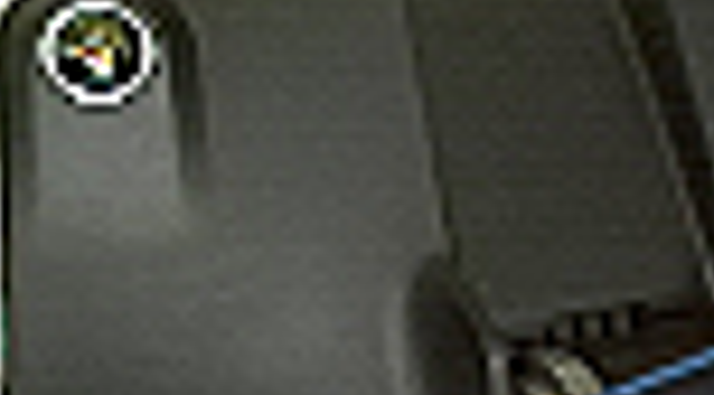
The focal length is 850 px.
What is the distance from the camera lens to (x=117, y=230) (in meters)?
0.444

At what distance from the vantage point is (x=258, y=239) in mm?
455

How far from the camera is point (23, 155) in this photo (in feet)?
1.436

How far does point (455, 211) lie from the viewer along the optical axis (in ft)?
1.671

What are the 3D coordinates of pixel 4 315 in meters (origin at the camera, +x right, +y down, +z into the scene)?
(-0.163, 0.053, 0.426)

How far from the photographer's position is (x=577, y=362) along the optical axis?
1.326 ft

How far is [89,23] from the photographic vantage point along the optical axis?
444 millimetres

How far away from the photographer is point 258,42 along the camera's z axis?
1.561ft

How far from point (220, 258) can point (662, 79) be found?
0.315 meters

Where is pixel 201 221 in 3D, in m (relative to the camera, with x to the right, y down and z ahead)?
(-0.078, 0.011, 0.452)

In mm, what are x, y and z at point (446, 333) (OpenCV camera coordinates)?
(47, 70, 449)

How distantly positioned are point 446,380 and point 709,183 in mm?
224

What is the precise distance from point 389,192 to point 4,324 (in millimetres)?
196

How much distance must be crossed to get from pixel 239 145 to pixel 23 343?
5.41 inches

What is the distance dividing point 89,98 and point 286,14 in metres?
0.115

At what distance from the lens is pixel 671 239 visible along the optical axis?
21.23 inches

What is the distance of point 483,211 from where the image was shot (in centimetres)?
51.3

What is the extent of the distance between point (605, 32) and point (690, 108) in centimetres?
8.3
